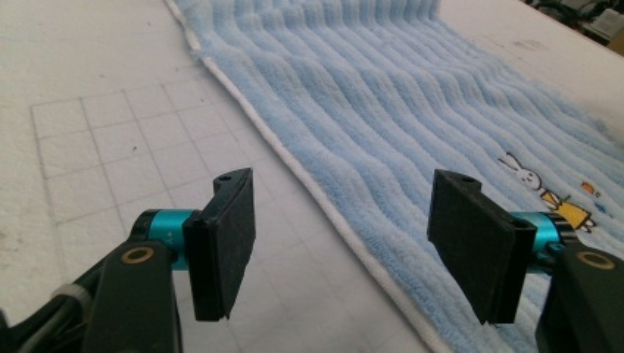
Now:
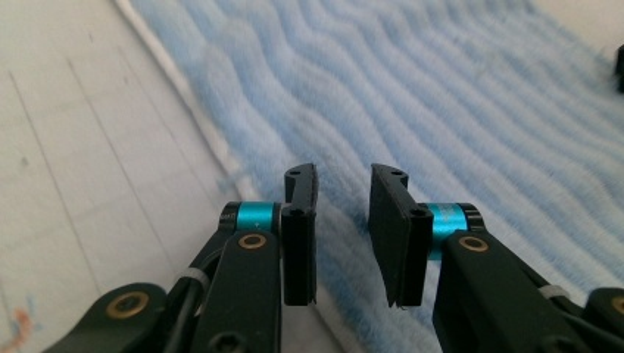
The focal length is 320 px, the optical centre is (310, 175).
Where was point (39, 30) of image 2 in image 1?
[140, 62]
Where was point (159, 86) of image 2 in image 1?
[225, 105]
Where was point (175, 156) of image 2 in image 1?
[239, 154]
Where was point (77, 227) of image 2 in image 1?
[171, 194]
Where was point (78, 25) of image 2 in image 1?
[167, 61]
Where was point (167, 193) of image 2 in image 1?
hidden
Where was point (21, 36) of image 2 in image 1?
[128, 66]
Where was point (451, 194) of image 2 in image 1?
hidden
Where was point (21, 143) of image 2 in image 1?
[131, 136]
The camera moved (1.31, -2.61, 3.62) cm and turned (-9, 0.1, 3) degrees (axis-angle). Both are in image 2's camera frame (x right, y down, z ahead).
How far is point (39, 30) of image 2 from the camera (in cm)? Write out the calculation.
Same point in image 1: (140, 62)
Lens distortion: small
With the camera's turn undone = (140, 62) rotated by (9, -0.1, -3) degrees = (120, 12)
Disparity in x = 120 - 39 = 81 px
Pixels from centre = 120 - 310 = -190 px
Depth = (focal length × move right - pixels from centre × move ahead) / disparity = (320 × 1.31 - (-190) × 3.62) / 81 = (419.2 - (-687.8)) / 81 = 1107 / 81 = 13.7 cm
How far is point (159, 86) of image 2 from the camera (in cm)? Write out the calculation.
Same point in image 1: (225, 105)
Lens distortion: small
With the camera's turn undone = (225, 105) rotated by (9, -0.1, -3) degrees = (215, 55)
Disparity in x = 215 - 159 = 56 px
Pixels from centre = 215 - 310 = -95 px
Depth = (focal length × move right - pixels from centre × move ahead) / disparity = (320 × 1.31 - (-95) × 3.62) / 56 = (419.2 - (-343.9)) / 56 = 763.1 / 56 = 13.6 cm
